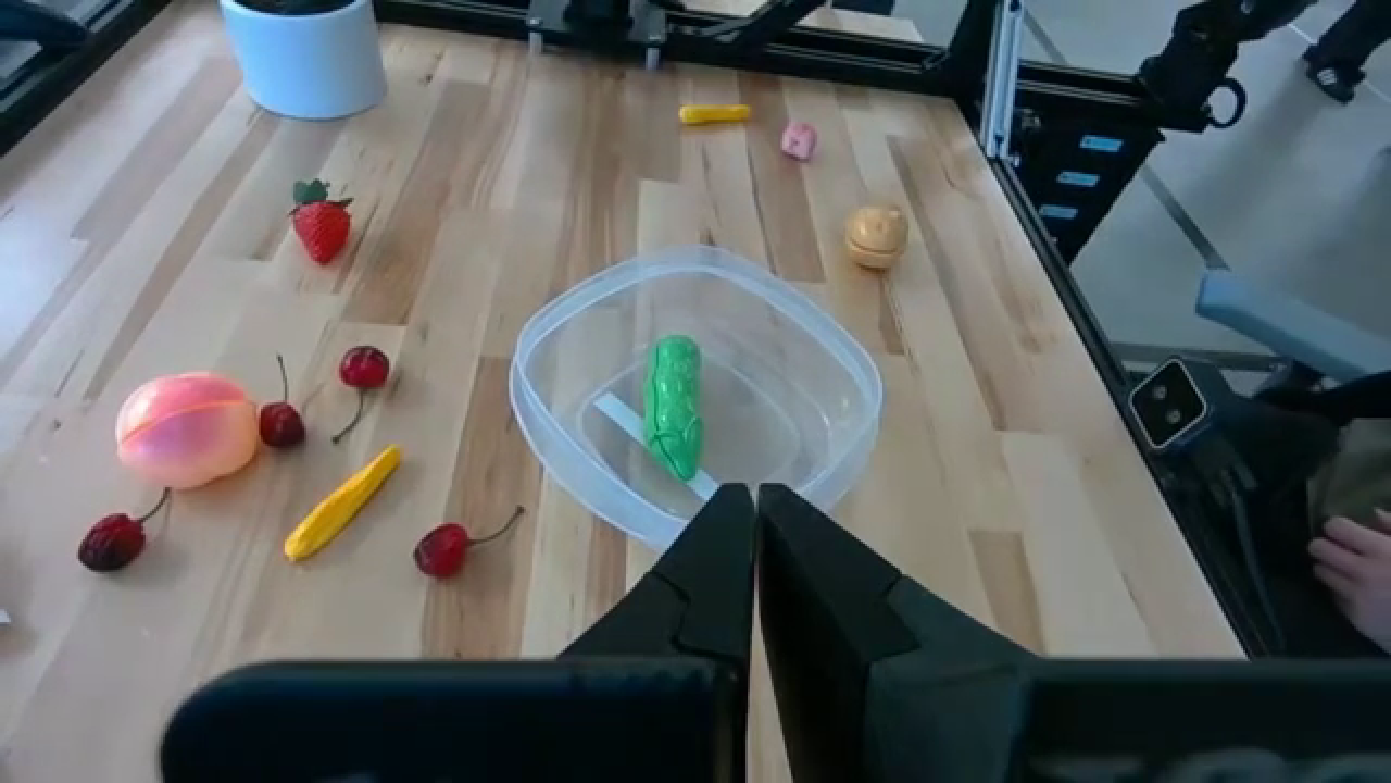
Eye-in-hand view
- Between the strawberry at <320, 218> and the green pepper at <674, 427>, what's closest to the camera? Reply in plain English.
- Comparing the strawberry at <320, 218> and the green pepper at <674, 427>, the smaller distance from the camera belongs to the green pepper.
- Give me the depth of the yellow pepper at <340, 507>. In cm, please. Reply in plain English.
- The yellow pepper at <340, 507> is at a depth of 32.5 centimetres.
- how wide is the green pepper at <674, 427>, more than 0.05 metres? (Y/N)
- N.
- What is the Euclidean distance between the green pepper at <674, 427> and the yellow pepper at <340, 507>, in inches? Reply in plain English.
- The vector from the green pepper at <674, 427> to the yellow pepper at <340, 507> has a length of 6.4 inches.
